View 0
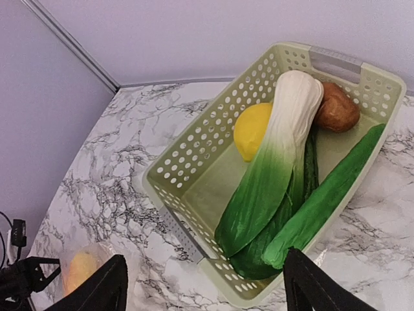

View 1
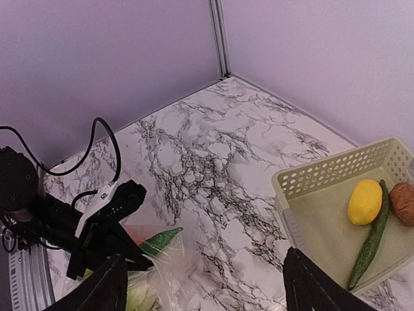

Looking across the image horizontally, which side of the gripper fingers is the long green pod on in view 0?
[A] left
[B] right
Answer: B
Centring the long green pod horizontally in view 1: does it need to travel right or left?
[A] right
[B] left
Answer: B
